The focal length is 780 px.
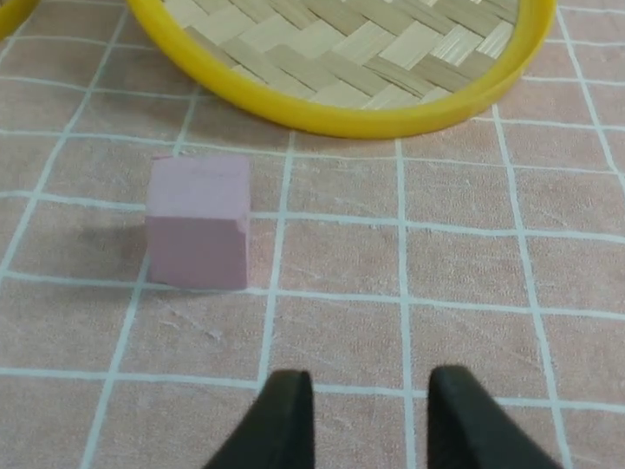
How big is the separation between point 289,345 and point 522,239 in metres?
0.11

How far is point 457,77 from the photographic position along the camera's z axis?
36.4 centimetres

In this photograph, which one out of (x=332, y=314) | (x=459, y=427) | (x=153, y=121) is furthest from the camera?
(x=153, y=121)

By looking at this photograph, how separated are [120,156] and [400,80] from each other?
0.13 metres

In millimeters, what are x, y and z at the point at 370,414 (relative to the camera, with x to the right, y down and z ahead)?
(18, 57, 248)

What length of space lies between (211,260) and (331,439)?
2.94 inches

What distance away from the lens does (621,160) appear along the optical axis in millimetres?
347

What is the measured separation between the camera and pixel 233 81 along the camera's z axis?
0.35 metres

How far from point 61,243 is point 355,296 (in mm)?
112

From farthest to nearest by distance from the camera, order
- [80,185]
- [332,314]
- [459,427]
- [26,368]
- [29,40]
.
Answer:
[29,40] > [80,185] > [332,314] > [26,368] > [459,427]

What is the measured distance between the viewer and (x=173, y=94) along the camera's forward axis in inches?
14.57

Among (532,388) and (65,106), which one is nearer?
(532,388)

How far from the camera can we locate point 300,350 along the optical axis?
26.5 cm

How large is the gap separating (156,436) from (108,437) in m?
0.01

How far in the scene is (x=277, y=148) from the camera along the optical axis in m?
0.34

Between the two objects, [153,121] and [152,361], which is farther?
[153,121]

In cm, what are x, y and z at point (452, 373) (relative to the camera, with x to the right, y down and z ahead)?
(2.0, 2.0, 11.3)

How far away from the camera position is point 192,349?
10.38 inches

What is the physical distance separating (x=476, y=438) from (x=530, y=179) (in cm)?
25.9

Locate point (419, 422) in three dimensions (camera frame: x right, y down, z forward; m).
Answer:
(0.033, 0.059, 0.247)

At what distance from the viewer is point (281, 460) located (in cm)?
8.8

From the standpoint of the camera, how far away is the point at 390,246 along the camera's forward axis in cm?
30.3

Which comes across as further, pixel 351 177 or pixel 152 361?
pixel 351 177
